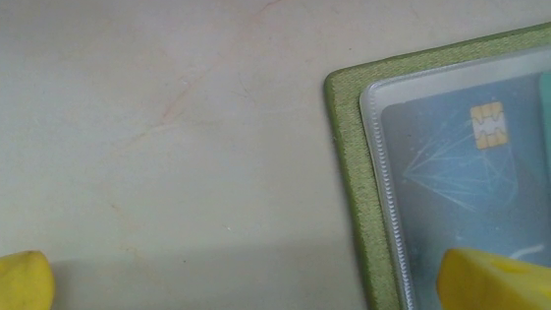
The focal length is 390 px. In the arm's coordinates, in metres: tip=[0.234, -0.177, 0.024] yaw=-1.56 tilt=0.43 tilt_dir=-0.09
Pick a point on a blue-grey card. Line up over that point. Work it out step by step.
Blue-grey card: pixel (458, 176)
Spot straight below the gripper: (241, 251)
Error right in the image ≈ 0.060 m
Error up in the image ≈ 0.019 m
Image right, in the arm's axes = (cos(yaw), sin(yaw)) = (cos(-1.56), sin(-1.56)) = (0.011, -1.000)
Image up, in the arm's axes = (-sin(yaw), cos(yaw)) = (1.000, 0.011)
Move = error right × image right + error up × image up = 0.060 × (0.011, -1.000) + 0.019 × (1.000, 0.011) = (0.020, -0.060) m
Target = tip + move = (0.234, -0.177) + (0.020, -0.060) = (0.254, -0.237) m
Distance to move = √(0.020² + (-0.060)²) = 0.063 m
Lined up before the move (within 0.02 m)? 0.063 ≥ 0.02, so no
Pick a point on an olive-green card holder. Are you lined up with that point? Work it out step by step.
Olive-green card holder: pixel (356, 216)
Spot straight below the gripper: (241, 251)
Error right in the image ≈ 0.032 m
Error up in the image ≈ 0.009 m
Image right, in the arm's axes = (cos(yaw), sin(yaw)) = (cos(-1.56), sin(-1.56)) = (0.011, -1.000)
Image up, in the arm's axes = (-sin(yaw), cos(yaw)) = (1.000, 0.011)
Move = error right × image right + error up × image up = 0.032 × (0.011, -1.000) + 0.009 × (1.000, 0.011) = (0.009, -0.032) m
Target = tip + move = (0.234, -0.177) + (0.009, -0.032) = (0.243, -0.209) m
Distance to move = √(0.009² + (-0.032)²) = 0.033 m
Lined up (within 0.02 m)? 0.033 ≥ 0.02, so no
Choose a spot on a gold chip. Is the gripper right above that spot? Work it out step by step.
Gold chip: pixel (487, 126)
Spot straight below the gripper: (241, 251)
Error right in the image ≈ 0.068 m
Error up in the image ≈ 0.033 m
Image right, in the arm's axes = (cos(yaw), sin(yaw)) = (cos(-1.56), sin(-1.56)) = (0.011, -1.000)
Image up, in the arm's axes = (-sin(yaw), cos(yaw)) = (1.000, 0.011)
Move = error right × image right + error up × image up = 0.068 × (0.011, -1.000) + 0.033 × (1.000, 0.011) = (0.034, -0.068) m
Target = tip + move = (0.234, -0.177) + (0.034, -0.068) = (0.268, -0.245) m
Distance to move = √(0.034² + (-0.068)²) = 0.076 m
Lined up (within 0.02 m)? 0.076 ≥ 0.02, so no
